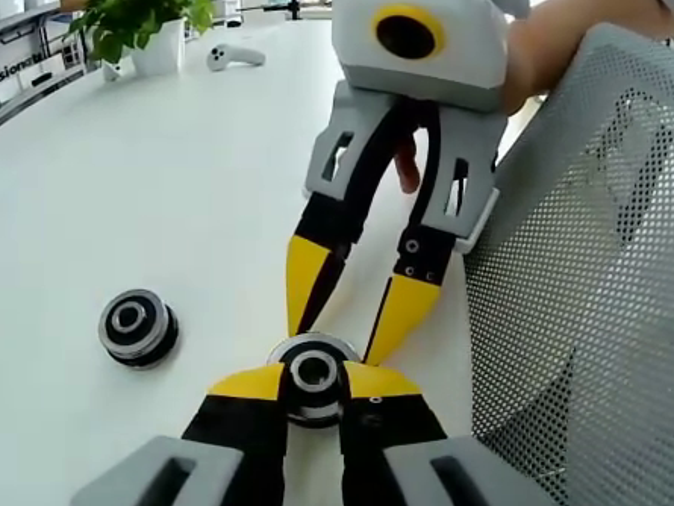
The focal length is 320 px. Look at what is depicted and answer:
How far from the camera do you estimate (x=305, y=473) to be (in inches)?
4.39

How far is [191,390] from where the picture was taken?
5.29 inches

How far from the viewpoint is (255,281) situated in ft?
0.605

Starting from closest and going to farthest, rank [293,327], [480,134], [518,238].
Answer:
[480,134], [293,327], [518,238]

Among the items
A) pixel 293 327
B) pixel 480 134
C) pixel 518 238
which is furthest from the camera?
pixel 518 238

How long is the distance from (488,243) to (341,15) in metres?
0.182

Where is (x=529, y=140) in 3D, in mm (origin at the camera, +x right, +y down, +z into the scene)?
(134, -74, 183)

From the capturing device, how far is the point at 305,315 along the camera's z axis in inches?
5.87

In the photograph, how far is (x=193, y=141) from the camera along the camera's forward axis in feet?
1.032

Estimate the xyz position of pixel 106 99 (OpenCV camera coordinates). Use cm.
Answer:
(-49.6, -31.7, 49.8)

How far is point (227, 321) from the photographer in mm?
164

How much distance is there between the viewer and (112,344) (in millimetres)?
127

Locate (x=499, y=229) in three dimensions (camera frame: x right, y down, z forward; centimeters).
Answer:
(11.7, -1.5, 21.0)

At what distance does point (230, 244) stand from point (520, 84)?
0.705 feet

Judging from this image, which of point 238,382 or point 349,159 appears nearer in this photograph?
point 238,382

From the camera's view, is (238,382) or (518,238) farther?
(518,238)

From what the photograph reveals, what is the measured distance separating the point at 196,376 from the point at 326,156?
126 millimetres

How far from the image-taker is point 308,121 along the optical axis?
346mm

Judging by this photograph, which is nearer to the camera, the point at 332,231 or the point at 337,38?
the point at 337,38

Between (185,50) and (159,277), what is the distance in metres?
1.038

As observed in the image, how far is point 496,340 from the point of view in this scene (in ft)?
0.569

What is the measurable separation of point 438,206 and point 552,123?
0.124 m

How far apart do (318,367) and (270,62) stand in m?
0.657
